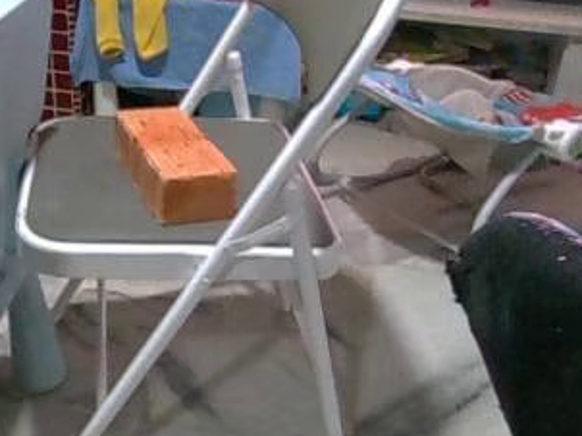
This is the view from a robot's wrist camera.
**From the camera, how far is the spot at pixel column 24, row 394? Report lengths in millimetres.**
1100

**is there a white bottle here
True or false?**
false

